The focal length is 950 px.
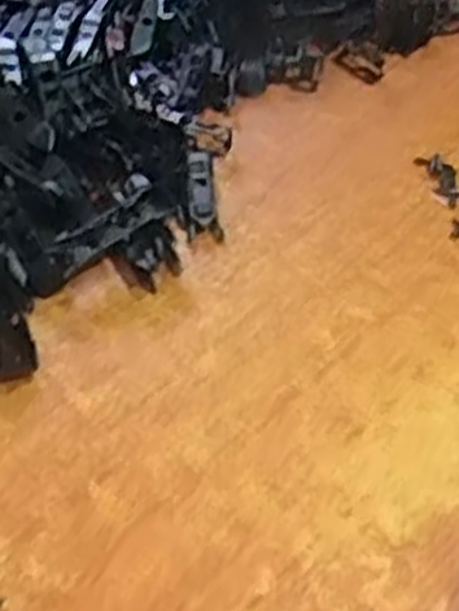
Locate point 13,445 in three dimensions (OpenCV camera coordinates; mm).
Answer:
(-97, 62, 453)

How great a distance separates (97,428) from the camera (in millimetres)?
457

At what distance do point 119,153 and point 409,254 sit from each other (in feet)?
0.569

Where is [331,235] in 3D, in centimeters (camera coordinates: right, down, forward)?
(5.7, -3.9, 53.3)

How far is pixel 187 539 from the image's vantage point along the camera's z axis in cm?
42.2

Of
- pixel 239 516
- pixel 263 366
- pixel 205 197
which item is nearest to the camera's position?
pixel 239 516

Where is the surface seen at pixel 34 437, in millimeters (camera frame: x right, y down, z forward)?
(-88, 59, 455)

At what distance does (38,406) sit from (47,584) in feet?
0.281

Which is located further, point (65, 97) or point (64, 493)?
point (65, 97)

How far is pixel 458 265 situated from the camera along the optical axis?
0.515 m

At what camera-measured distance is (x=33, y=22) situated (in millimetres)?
647

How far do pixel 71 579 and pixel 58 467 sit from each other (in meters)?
0.052

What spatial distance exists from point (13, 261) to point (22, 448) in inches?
3.95

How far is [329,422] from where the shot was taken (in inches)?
17.90

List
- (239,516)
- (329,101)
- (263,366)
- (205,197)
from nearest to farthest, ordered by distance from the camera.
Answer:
(239,516) < (263,366) < (205,197) < (329,101)

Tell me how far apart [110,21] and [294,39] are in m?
0.131

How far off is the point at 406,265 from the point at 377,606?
186 mm

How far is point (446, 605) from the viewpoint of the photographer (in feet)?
1.306

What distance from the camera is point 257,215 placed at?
0.544 m

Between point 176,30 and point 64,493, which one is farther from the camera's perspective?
point 176,30

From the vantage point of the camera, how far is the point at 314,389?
46.7 centimetres

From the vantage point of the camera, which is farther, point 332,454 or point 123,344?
point 123,344

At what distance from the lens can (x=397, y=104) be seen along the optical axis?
60.6 centimetres
